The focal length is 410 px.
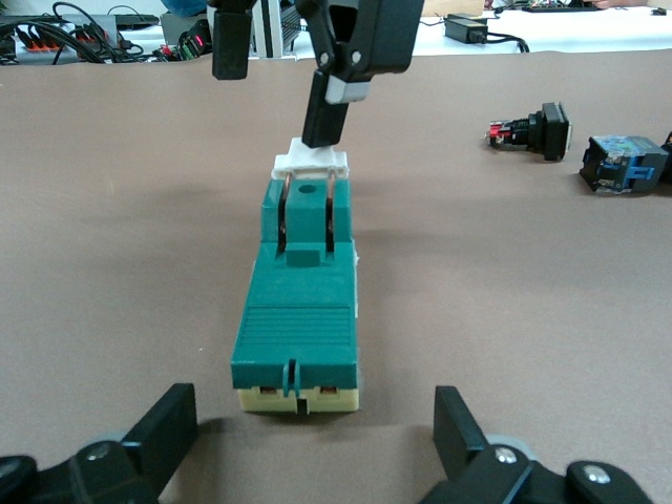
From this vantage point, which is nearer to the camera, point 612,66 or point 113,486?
point 113,486

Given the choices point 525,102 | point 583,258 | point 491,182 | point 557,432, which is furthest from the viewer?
point 525,102

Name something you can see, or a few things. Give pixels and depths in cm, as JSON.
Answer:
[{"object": "dark green load switch", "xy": [299, 305], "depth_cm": 15.7}]

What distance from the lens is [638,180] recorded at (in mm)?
277

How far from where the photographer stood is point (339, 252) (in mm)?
183

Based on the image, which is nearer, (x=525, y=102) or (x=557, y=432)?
(x=557, y=432)

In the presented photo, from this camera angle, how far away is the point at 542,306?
19.6 centimetres

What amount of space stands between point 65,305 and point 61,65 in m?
0.630

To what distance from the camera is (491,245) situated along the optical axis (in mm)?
238

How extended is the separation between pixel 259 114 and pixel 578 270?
0.342 metres

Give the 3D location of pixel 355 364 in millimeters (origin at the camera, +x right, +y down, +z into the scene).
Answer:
(5, 36, 136)

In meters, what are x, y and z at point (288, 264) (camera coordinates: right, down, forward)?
(-0.022, 0.003, 0.178)

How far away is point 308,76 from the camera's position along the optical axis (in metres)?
0.561

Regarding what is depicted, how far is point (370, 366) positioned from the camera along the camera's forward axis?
0.556 feet

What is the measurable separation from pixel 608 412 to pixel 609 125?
34.5cm

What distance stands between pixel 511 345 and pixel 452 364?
0.030 metres

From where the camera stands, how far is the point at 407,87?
0.507 meters

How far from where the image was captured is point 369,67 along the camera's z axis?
188 millimetres
